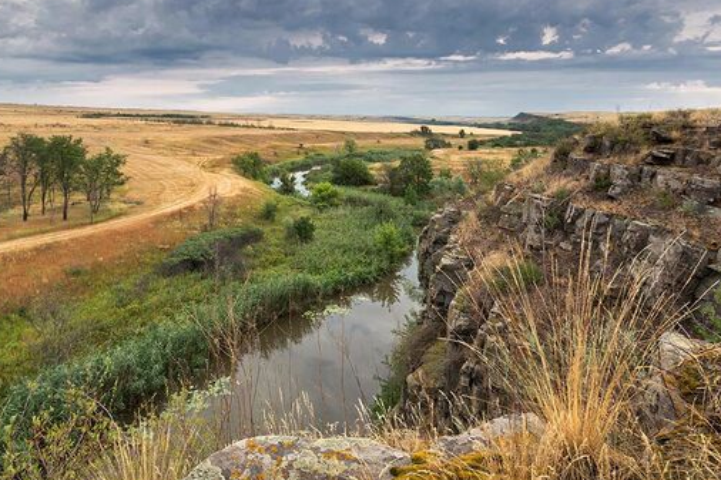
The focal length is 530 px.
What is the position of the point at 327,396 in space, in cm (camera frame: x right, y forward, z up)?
(-113, 1723, -516)

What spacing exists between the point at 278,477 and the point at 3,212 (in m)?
51.7

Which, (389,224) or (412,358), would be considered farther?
(389,224)

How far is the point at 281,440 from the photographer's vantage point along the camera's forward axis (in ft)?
12.6

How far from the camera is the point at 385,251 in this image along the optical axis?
3644cm

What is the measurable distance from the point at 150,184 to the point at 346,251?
33841 mm

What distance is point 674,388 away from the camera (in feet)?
13.2

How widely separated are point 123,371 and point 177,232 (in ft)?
73.5

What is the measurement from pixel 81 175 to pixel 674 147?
139ft

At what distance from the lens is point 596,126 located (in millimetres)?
20342

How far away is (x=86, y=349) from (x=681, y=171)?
70.7 ft

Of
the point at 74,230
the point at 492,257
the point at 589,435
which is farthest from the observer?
the point at 74,230

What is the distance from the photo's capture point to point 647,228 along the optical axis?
12.3m

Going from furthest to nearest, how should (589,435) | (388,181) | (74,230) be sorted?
1. (388,181)
2. (74,230)
3. (589,435)

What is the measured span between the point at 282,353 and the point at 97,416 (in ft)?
62.1

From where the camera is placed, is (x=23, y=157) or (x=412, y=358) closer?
(x=412, y=358)

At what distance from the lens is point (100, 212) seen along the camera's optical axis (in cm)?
4438

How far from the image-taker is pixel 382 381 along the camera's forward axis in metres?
16.4

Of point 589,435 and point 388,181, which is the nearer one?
point 589,435

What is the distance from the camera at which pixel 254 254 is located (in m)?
36.0

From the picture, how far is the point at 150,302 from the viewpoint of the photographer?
26.2m

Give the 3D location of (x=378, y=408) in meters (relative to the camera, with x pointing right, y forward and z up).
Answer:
(0.46, 14.70, -4.68)

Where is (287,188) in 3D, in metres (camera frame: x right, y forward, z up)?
(-9.28, 65.11, 6.39)
